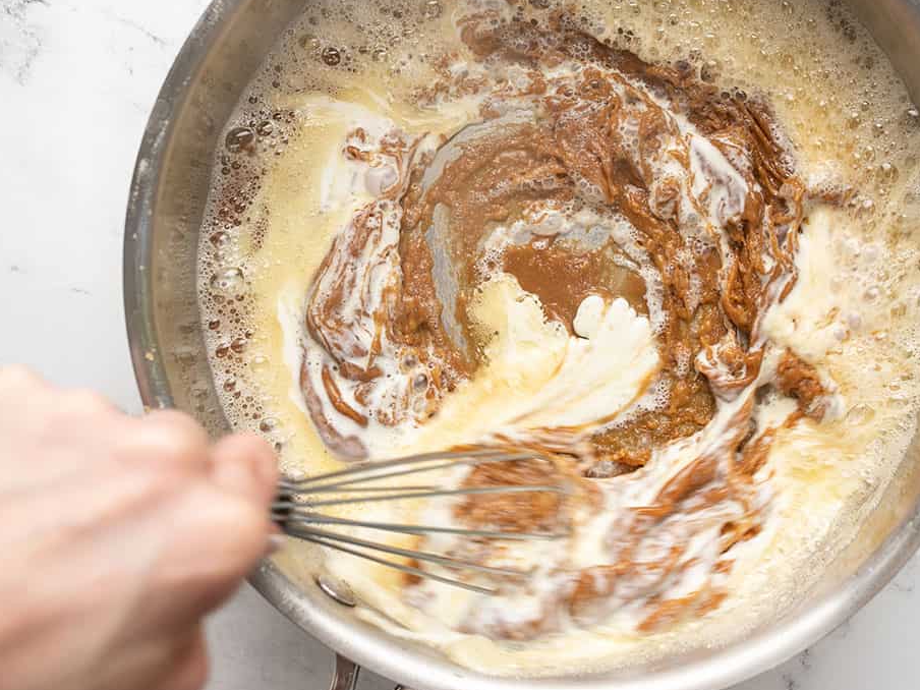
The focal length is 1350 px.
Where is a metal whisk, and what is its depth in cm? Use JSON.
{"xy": [384, 487], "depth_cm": 40.3}
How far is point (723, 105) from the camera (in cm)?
49.4
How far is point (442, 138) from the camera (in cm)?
50.1
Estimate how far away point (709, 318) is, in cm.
50.2
